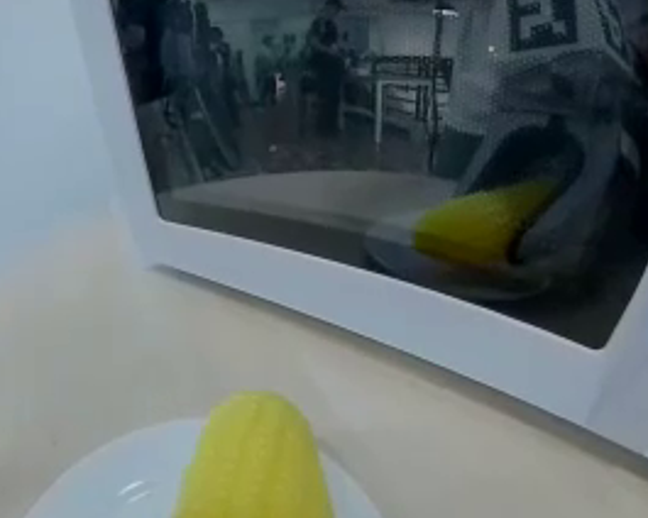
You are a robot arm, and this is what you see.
Depth of the spot at pixel (206, 101) minus depth of the spot at pixel (470, 201)?
a. 11.0 centimetres
b. 17.4 centimetres
c. 7.0 centimetres
d. 4.5 centimetres
d. 4.5 centimetres
What depth does the camera see the spot at pixel (497, 487) at?
a. 6.7 centimetres
b. 13.8 centimetres
b. 13.8 centimetres
Which one is farther, camera-wise: the spot at pixel (111, 89) or the spot at pixel (507, 177)?
a. the spot at pixel (507, 177)
b. the spot at pixel (111, 89)
b. the spot at pixel (111, 89)
How far off is the spot at pixel (382, 269) from whoever took this picture?
a. 32.5 centimetres
b. 18.3 centimetres
c. 57.5 centimetres
d. 10.3 centimetres
b. 18.3 centimetres
